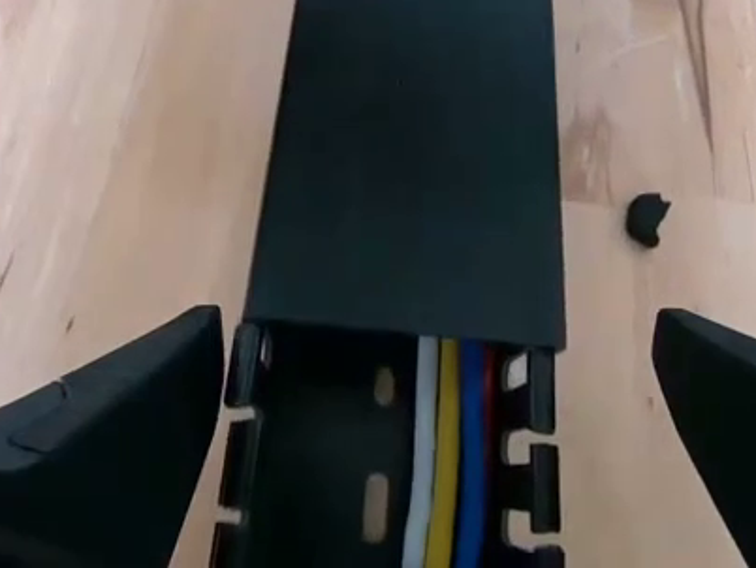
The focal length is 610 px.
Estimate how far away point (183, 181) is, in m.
0.151
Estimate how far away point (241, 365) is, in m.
0.091
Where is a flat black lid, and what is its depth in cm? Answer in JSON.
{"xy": [409, 100], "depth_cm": 10.7}
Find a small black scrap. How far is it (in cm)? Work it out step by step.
Position in the image: (651, 217)
Edges: (637, 243), (652, 193)
Span in the image = sqrt((652 - 637)**2 + (243 - 193)**2) = 52 px
Physical span ~ 1.4 cm
Distance from the camera = focal length * physical span / span in the image = 610 * 1.4 / 52 = 16.4 cm
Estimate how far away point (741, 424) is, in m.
0.084
